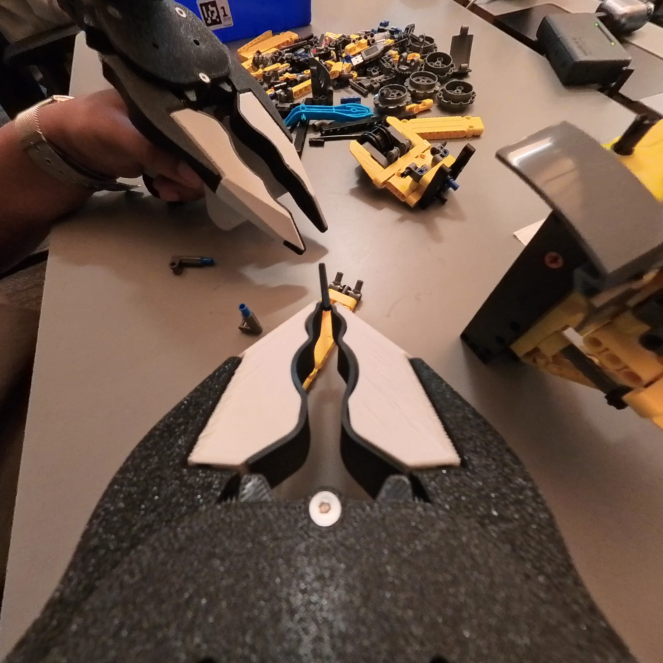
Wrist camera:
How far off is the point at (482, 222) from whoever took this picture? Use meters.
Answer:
~0.232 m
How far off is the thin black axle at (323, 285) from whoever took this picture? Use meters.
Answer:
~0.161 m
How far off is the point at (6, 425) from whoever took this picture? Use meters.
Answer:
~0.176 m
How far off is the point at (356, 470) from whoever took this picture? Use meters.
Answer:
~0.078 m
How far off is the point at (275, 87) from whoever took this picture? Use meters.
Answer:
~0.331 m
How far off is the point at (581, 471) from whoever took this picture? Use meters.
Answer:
~0.149 m
